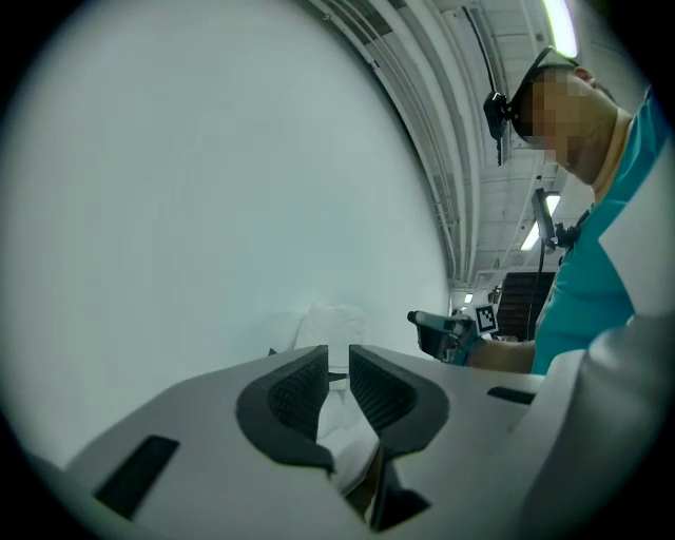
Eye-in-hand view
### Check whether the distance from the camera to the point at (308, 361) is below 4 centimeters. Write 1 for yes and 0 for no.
0

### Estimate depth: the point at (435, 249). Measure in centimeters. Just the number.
157

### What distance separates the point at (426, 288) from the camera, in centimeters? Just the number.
120

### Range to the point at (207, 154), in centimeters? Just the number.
16

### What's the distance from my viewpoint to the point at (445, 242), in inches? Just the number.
84

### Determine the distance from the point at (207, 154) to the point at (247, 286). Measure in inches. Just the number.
8

